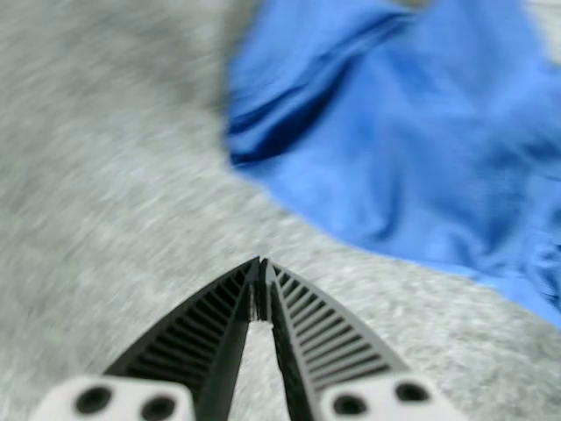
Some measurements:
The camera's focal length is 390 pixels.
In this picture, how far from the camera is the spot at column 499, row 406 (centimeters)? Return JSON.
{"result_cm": 21.4}
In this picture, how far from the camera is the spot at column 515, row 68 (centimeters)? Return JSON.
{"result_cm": 19.5}
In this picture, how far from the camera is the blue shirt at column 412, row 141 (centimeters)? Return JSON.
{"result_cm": 19.8}
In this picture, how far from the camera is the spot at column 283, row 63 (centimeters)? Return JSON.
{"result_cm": 19.3}
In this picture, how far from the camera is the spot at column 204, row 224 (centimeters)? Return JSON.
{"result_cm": 20.1}
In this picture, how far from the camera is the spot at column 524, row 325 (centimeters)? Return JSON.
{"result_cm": 20.9}
